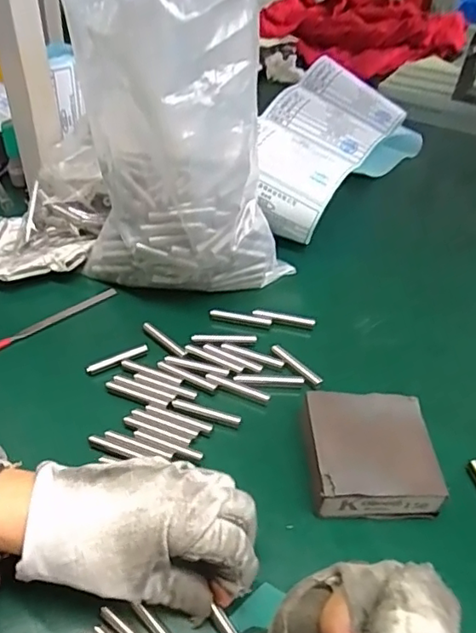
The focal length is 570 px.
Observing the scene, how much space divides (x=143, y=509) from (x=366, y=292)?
12.86 inches

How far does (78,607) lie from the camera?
0.874 feet

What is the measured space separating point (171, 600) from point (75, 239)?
14.05 inches

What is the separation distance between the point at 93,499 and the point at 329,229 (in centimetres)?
41.6

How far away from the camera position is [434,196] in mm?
691

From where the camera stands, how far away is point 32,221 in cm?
53.6

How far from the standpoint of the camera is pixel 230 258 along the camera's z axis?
1.510 ft

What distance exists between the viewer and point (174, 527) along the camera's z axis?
243 mm

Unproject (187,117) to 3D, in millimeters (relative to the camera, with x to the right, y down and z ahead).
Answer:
(-34, -116, 381)

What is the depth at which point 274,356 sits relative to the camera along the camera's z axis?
1.408 feet

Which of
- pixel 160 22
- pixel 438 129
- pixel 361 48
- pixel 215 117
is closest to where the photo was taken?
pixel 160 22

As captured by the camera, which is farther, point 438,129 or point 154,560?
point 438,129

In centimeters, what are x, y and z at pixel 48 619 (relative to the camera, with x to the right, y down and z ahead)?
(-9.8, 15.7, 26.1)

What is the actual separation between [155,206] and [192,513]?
0.260m

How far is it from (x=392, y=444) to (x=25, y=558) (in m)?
0.216

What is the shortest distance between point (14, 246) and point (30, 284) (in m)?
0.064

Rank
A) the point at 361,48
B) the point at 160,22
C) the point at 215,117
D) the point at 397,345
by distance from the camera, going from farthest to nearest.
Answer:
the point at 361,48, the point at 397,345, the point at 215,117, the point at 160,22

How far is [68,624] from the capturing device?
25.9 centimetres

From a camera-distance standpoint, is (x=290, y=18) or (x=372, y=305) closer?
(x=372, y=305)

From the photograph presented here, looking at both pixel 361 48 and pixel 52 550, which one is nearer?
pixel 52 550

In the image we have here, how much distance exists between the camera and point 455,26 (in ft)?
3.144

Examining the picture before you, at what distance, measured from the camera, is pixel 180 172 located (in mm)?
475

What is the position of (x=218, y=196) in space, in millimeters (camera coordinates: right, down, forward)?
(-18, -84, 458)
